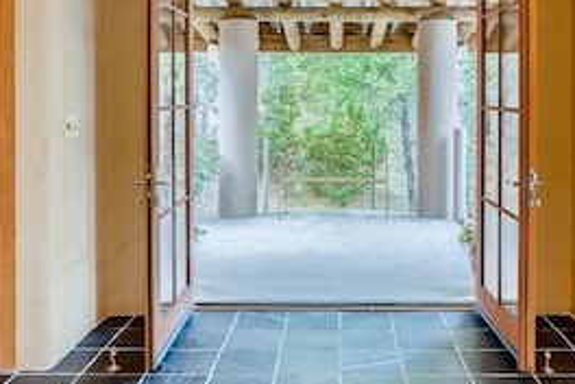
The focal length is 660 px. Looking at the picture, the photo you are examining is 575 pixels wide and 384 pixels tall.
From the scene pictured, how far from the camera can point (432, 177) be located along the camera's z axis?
8.11 m

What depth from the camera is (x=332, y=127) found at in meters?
11.1

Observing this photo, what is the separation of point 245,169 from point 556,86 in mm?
5248

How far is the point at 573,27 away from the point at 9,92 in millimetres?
3068

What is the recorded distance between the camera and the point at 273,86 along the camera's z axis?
12.0 metres

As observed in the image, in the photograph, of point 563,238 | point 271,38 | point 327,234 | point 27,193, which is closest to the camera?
point 27,193

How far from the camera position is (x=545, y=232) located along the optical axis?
152 inches

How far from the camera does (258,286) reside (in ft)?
16.2

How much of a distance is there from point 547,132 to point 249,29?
5.24m

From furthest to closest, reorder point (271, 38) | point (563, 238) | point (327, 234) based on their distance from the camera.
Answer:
point (271, 38), point (327, 234), point (563, 238)

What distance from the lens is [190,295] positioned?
4117 mm

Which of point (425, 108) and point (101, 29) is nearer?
point (101, 29)

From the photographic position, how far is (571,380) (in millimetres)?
3076

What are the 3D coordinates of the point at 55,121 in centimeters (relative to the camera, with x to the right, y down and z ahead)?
(-111, -36, 327)

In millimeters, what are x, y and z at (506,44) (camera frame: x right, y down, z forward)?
(1181, -792, 3374)

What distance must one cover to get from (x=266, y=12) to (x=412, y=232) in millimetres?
3198

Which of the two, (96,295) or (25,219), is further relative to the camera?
(96,295)

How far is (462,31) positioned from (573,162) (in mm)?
6363

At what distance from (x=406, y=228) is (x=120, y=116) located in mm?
4281

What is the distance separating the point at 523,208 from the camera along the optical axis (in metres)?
3.06

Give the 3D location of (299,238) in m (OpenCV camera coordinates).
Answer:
(0.14, 0.45, 6.93)

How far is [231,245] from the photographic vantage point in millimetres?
6677
